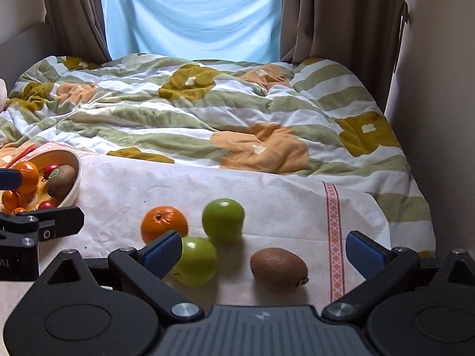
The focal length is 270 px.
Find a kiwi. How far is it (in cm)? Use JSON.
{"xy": [279, 270], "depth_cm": 25.2}
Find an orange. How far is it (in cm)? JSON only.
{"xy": [164, 223], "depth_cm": 28.3}
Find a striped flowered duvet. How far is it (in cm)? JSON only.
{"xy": [200, 112], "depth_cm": 87.5}
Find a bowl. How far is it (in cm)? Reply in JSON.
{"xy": [75, 179], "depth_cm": 34.8}
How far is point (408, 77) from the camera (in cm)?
106.4
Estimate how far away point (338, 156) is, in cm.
73.7
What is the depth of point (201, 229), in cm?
33.1
